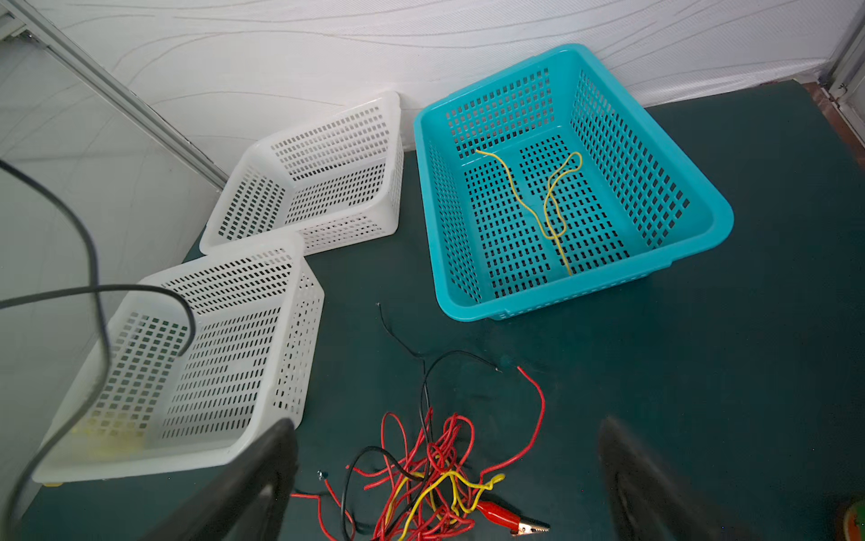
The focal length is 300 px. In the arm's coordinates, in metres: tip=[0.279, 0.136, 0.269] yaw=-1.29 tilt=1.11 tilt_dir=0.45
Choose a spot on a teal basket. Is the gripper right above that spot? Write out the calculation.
Teal basket: pixel (647, 213)
Where the gripper would land: (529, 472)
Gap right in the image ≈ 0.170 m
Gap up in the image ≈ 0.222 m
Image right, in the arm's axes = (cos(yaw), sin(yaw)) = (cos(-1.29), sin(-1.29)) = (0.277, -0.961)
Image up, in the arm's axes = (-sin(yaw), cos(yaw)) = (0.961, 0.277)
Move = gap right · image right + gap up · image up = 0.170 · (0.277, -0.961) + 0.222 · (0.961, 0.277) = (0.260, -0.102) m
Target = tip + move = (0.279, 0.136) + (0.260, -0.102) = (0.539, 0.034) m
Distance to move = √(0.260² + (-0.102)²) = 0.279 m
Lined up (within 0.02 m)? 0.279 ≥ 0.02, so no
